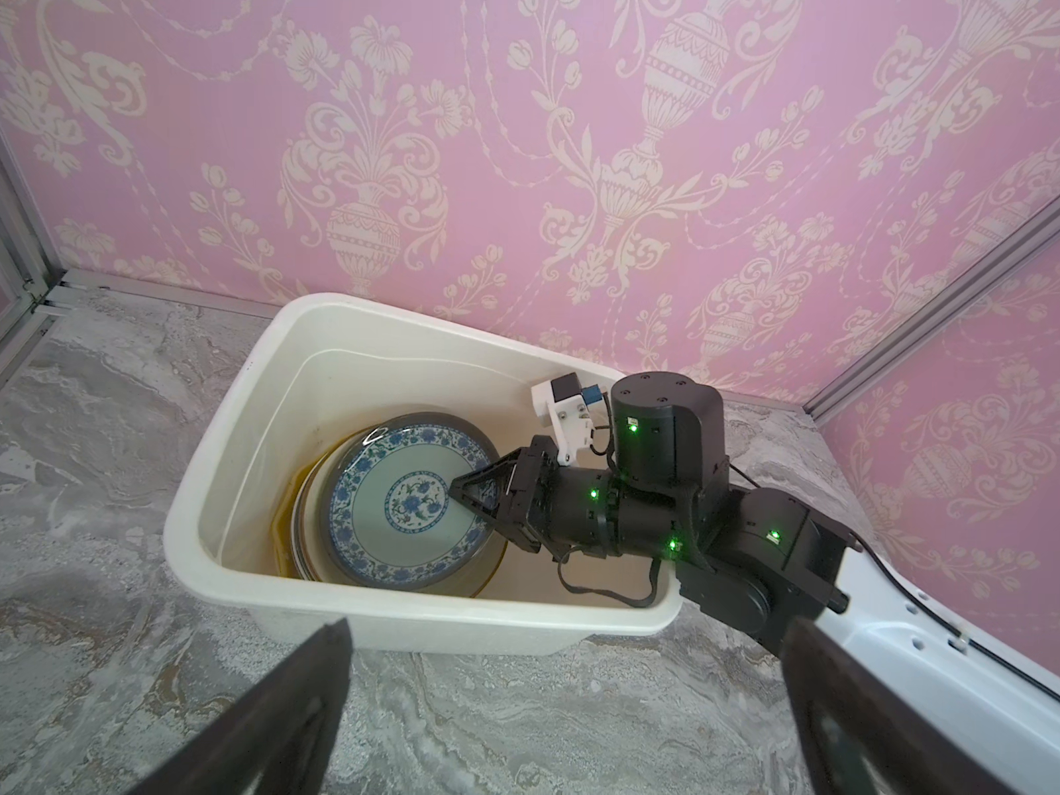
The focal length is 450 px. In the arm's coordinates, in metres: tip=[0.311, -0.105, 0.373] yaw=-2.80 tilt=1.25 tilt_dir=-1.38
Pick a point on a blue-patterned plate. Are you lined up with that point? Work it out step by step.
Blue-patterned plate: pixel (401, 536)
Going straight down, the gripper lands at: (372, 787)
Gap right in the image ~ -0.024 m (measured parallel to the ground, though from here the point appears right of the landing spot)
Gap up in the image ~ 0.154 m
Image right, in the arm's axes = (cos(yaw), sin(yaw)) = (cos(-2.80), sin(-2.80)) = (-0.942, -0.335)
Image up, in the arm's axes = (-sin(yaw), cos(yaw)) = (0.335, -0.942)
Move = gap right * image right + gap up * image up = -0.024 * (-0.942, -0.335) + 0.154 * (0.335, -0.942) = (0.074, -0.137) m
Goal = tip + move = (0.311, -0.105) + (0.074, -0.137) = (0.385, -0.242) m
Length of the move = sqrt(0.074**2 + (-0.137)**2) = 0.156 m
Lined up (within 0.02 m)? 0.156 >= 0.02, so no
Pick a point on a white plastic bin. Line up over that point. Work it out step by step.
White plastic bin: pixel (353, 362)
Going straight down, the gripper lands at: (372, 787)
Gap right in the image ~ -0.102 m
Gap up in the image ~ 0.273 m
Image right, in the arm's axes = (cos(yaw), sin(yaw)) = (cos(-2.80), sin(-2.80)) = (-0.942, -0.335)
Image up, in the arm's axes = (-sin(yaw), cos(yaw)) = (0.335, -0.942)
Move = gap right * image right + gap up * image up = -0.102 * (-0.942, -0.335) + 0.273 * (0.335, -0.942) = (0.188, -0.223) m
Goal = tip + move = (0.311, -0.105) + (0.188, -0.223) = (0.499, -0.328) m
Length of the move = sqrt(0.188**2 + (-0.223)**2) = 0.292 m
Lined up to begin with (within 0.02 m)? 0.292 >= 0.02, so no
